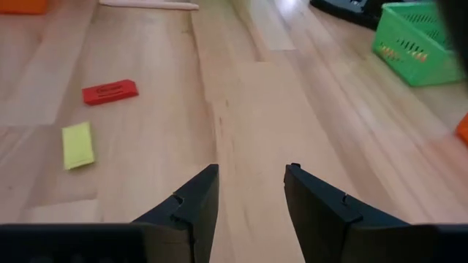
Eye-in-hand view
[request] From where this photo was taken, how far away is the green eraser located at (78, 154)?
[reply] 187 mm from the camera.
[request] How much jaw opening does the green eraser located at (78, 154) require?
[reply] 22 mm
